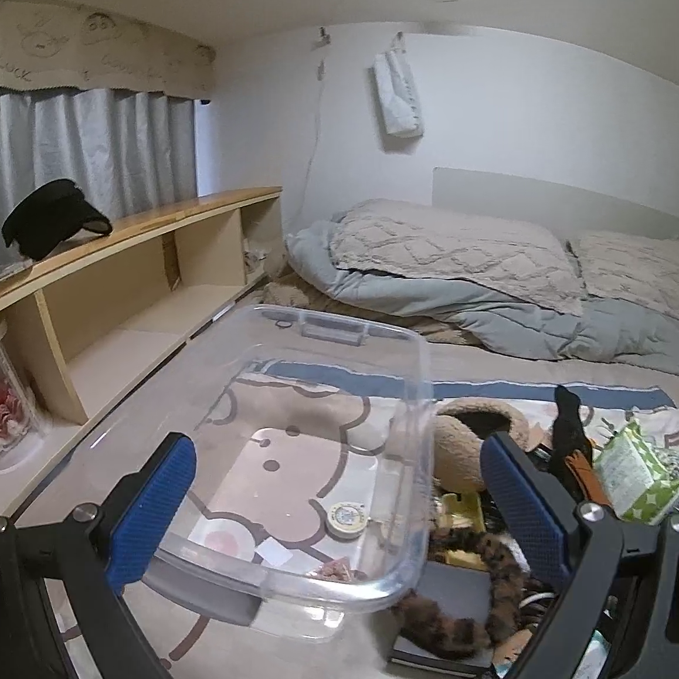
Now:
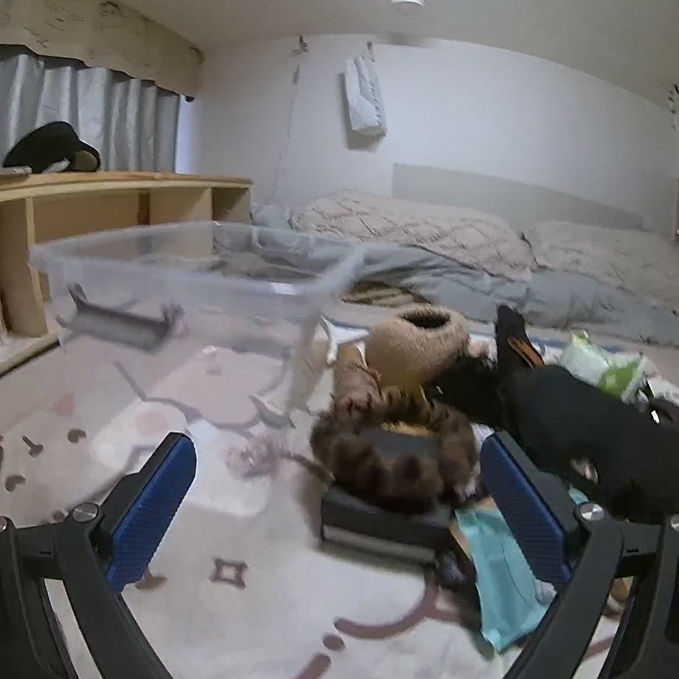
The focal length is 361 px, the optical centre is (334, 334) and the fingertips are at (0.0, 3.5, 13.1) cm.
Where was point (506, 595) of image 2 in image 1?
out of view
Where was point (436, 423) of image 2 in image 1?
[491, 561]
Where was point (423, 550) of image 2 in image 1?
[467, 674]
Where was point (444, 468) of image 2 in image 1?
[493, 628]
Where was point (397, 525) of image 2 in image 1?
[451, 664]
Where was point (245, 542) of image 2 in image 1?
[327, 668]
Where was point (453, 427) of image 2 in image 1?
[505, 575]
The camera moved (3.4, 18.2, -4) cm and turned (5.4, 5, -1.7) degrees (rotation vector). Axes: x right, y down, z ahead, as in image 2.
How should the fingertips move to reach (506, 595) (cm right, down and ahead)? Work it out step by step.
In image 1: out of view, so can't triangulate
Estimated depth ~ 16.6 cm
Right of the camera ~ 10.9 cm
Down from the camera ~ 16.6 cm
From the fingertips = (right, down, depth) - fingertips = (10.9, 16.6, 16.6) - (0.0, 3.5, 13.1) = (10.9, 13.1, 3.5) cm
Is that point where the fingertips would close? no
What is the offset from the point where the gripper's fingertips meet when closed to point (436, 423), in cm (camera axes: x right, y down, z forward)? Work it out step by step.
In image 1: (491, 561)
Lens distortion: too large to triangulate
Estimated depth ~ 32.3 cm
Right of the camera ~ 9.6 cm
Down from the camera ~ 8.3 cm
From the fingertips = (right, down, depth) - fingertips = (9.6, 8.3, 32.3) - (0.0, 3.5, 13.1) = (9.6, 4.8, 19.2) cm
Is that point where the fingertips would close? no
